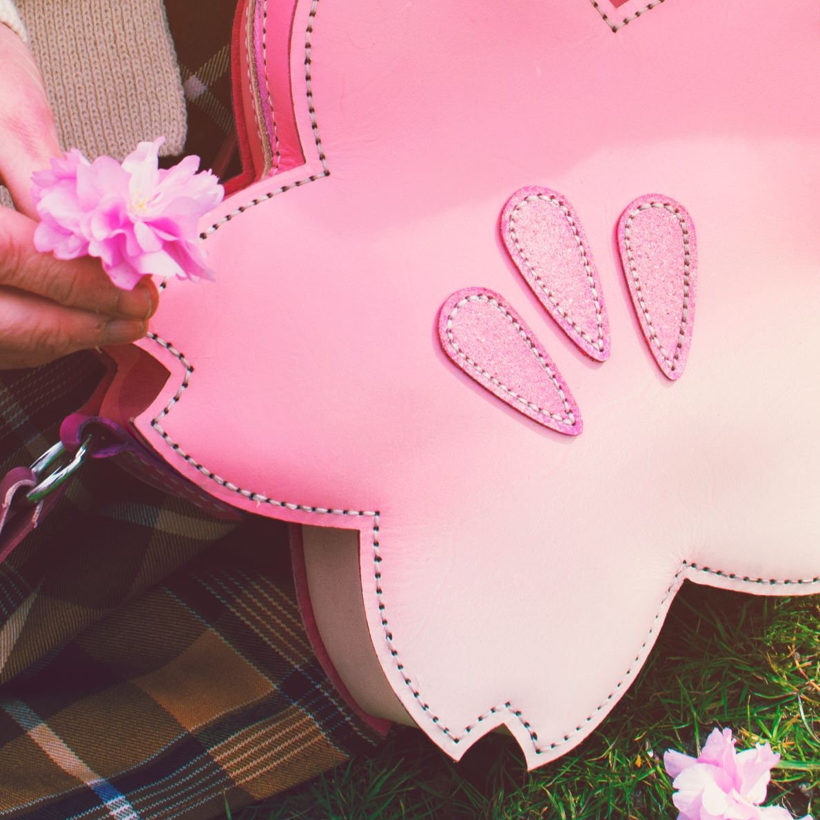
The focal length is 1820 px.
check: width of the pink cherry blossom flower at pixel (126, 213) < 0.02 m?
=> nope
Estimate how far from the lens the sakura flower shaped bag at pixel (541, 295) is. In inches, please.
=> That's 21.5 in.
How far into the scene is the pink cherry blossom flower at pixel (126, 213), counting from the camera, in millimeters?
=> Estimated at 444 mm.
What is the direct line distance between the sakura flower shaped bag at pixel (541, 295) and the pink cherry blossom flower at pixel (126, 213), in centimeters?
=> approx 15.2 cm
